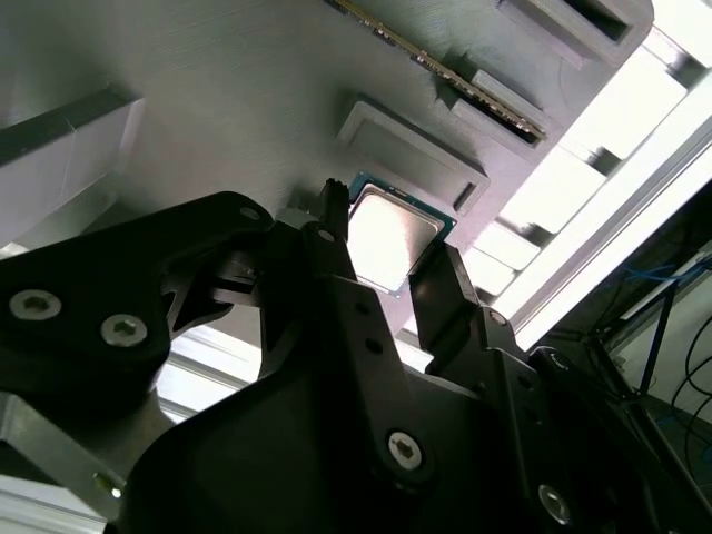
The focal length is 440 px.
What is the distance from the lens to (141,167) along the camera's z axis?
0.176m

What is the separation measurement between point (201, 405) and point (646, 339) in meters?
1.225

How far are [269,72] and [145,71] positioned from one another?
0.045m

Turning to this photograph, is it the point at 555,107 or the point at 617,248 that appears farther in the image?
the point at 617,248

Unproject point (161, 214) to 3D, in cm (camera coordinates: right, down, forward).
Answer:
(-4.3, -1.1, 9.8)

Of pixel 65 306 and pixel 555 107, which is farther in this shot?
pixel 555 107

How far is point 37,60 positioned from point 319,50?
3.99 inches

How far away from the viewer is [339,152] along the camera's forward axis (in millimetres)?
171

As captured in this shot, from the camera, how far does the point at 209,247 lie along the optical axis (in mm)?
97

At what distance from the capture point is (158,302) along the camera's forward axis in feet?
0.250

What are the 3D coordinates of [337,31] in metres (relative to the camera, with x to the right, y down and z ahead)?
(-0.006, -0.079, 0.148)

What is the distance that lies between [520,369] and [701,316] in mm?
1321

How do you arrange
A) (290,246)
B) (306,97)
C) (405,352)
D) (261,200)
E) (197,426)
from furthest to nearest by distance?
(405,352) > (261,200) > (306,97) > (290,246) > (197,426)

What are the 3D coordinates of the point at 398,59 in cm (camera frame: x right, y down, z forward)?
(1.5, -7.1, 15.3)

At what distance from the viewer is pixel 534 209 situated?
0.191 meters

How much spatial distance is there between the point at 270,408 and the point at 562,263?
0.580 feet

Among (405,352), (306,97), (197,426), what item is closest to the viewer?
(197,426)

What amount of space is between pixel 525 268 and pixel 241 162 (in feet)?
0.448

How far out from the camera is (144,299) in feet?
0.245

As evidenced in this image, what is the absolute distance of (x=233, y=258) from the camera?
0.360 ft

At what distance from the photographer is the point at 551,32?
14.4 cm

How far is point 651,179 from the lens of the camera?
182mm

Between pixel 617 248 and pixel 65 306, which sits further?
pixel 617 248
